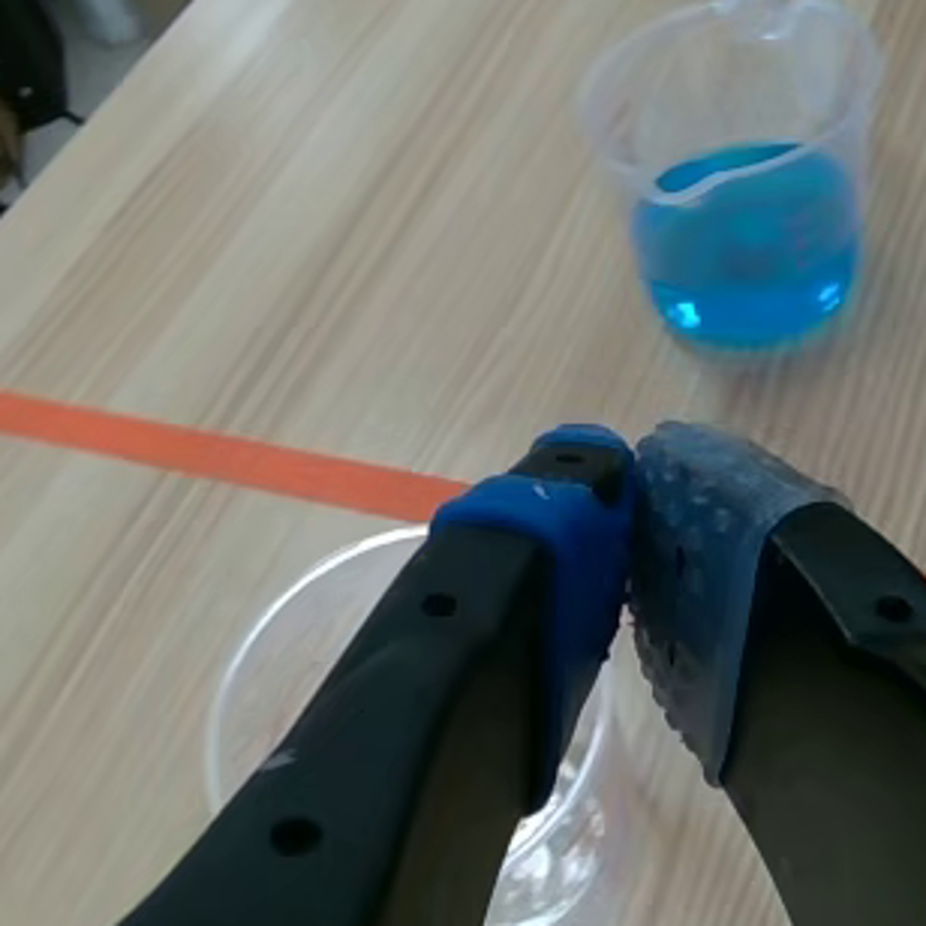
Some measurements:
**Question:** Tell me the actual length of the cup near (726, 118). Give it in inches. Answer in JSON.
**Answer:** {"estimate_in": 4.5}

**Question:** Give me the width of the cup near (726, 118), please. Give it in inches. Answer in JSON.
**Answer:** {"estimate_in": 3.0}

**Question:** how far away is the cup near (726, 118) from the camera in this shot
Give it in inches. Answer in JSON.
**Answer:** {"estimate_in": 16.4}

